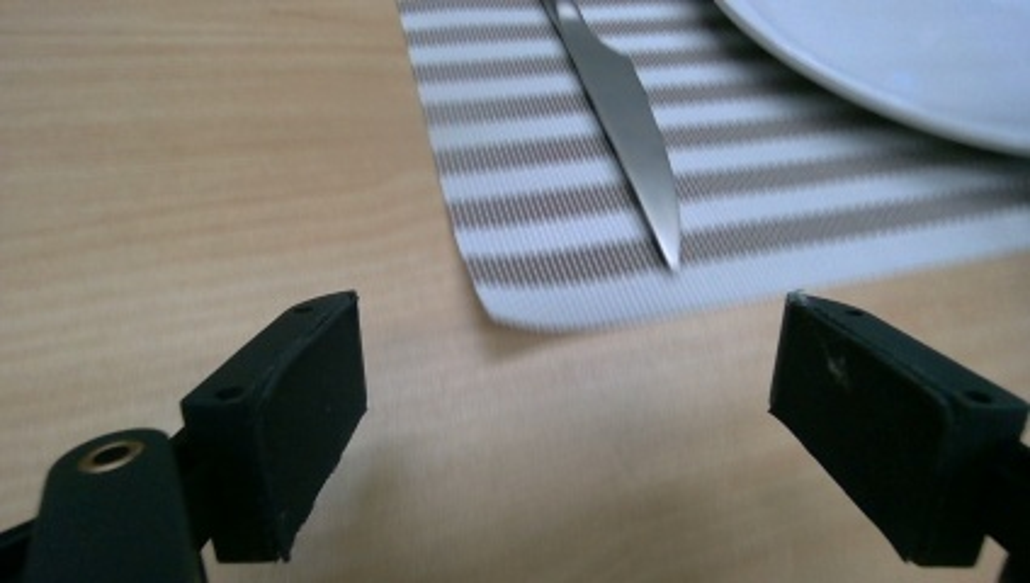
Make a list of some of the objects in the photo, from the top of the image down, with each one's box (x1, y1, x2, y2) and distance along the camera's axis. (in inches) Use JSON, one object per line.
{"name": "white plate", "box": [717, 0, 1030, 155], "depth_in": 8.4}
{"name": "striped placemat", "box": [398, 0, 1030, 330], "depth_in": 6.8}
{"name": "silver table knife", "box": [544, 0, 680, 270], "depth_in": 7.3}

